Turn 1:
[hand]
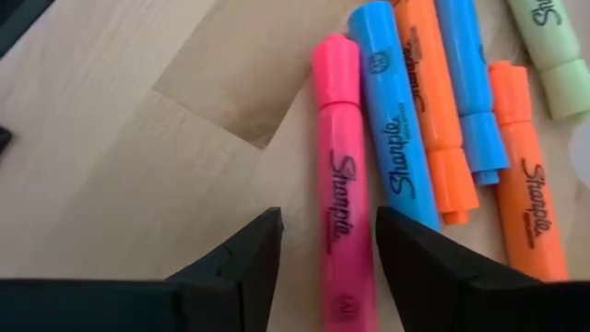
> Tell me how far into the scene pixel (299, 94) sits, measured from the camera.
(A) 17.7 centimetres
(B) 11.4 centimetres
B
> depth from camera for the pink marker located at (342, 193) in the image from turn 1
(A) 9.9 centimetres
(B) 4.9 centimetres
A
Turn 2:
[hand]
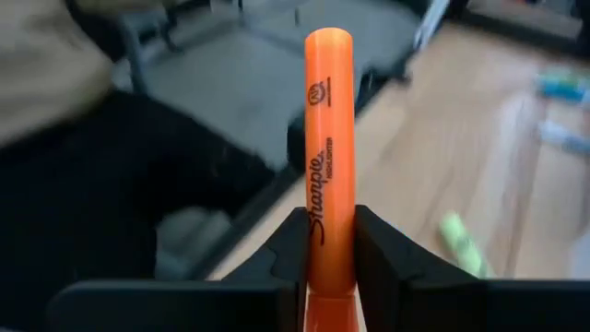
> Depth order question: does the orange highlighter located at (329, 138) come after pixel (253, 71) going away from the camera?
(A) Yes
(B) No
B
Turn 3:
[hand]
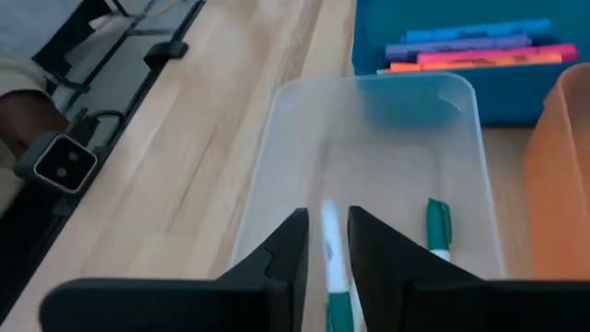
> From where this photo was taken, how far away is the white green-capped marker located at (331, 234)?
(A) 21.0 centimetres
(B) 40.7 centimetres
A
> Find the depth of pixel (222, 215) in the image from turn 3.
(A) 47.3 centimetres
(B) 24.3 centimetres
B
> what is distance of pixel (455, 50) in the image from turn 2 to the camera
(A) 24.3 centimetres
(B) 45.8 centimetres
B
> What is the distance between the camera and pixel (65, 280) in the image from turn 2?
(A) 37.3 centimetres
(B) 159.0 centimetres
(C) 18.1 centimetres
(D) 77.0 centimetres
A
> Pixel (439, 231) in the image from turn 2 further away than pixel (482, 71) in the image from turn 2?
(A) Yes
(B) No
B
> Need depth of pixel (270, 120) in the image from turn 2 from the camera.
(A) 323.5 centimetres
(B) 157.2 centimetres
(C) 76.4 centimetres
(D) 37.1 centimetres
B
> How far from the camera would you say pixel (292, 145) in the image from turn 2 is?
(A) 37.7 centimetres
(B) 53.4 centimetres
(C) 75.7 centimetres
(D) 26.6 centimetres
D
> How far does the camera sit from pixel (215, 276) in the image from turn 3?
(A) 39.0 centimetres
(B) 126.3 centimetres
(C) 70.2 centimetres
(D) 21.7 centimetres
D
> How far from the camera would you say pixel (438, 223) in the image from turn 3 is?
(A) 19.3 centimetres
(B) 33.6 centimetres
A
